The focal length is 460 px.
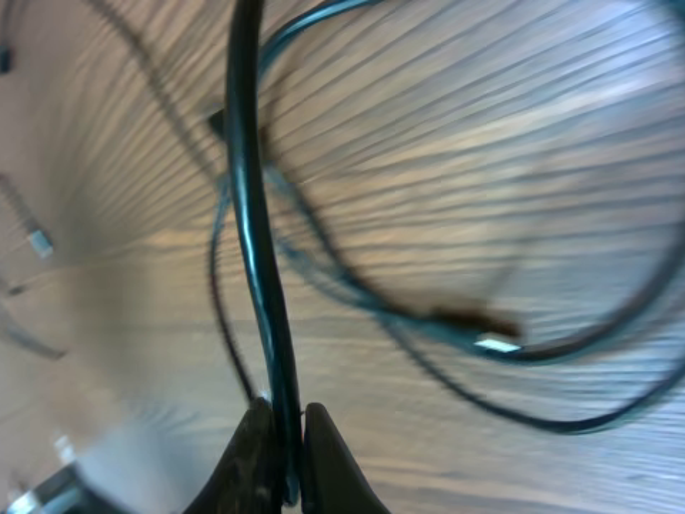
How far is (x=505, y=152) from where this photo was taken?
6.50 inches

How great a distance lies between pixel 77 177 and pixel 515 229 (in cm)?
35.1

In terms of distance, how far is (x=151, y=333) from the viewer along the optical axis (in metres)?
0.403

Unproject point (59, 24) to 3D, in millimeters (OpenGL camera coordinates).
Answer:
(-193, 158, -295)

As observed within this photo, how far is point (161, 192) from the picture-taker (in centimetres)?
30.2

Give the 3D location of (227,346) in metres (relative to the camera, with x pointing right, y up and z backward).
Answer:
(-0.084, -0.065, -0.331)

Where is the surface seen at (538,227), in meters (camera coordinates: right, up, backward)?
(0.068, 0.010, -0.169)

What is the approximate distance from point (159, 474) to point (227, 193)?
463 millimetres

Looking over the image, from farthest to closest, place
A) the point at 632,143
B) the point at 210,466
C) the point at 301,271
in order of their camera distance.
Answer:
the point at 210,466, the point at 301,271, the point at 632,143

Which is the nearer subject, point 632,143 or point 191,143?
point 632,143

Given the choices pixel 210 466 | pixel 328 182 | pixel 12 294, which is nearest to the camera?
pixel 328 182

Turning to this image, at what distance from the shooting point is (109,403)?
0.574m

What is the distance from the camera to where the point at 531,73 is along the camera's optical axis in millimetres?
151

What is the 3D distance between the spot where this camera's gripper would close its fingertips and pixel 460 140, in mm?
121

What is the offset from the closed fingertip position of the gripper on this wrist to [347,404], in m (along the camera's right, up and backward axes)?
(0.011, -0.053, -0.180)

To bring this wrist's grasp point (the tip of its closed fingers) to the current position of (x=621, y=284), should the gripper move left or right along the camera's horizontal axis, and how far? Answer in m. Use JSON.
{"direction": "right", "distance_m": 0.101}

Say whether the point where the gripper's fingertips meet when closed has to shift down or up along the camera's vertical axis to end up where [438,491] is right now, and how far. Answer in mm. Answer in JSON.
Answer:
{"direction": "down", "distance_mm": 94}

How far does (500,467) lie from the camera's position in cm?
22.5

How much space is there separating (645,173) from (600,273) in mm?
36

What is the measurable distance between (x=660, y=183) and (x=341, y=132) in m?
0.114

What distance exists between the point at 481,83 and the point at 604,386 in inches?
4.67

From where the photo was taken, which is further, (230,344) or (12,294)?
(12,294)

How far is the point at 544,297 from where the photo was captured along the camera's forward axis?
0.178 metres

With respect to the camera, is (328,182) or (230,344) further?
(230,344)

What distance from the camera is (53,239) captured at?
1.519ft

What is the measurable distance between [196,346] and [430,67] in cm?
28.0

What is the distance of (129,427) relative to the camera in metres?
0.560
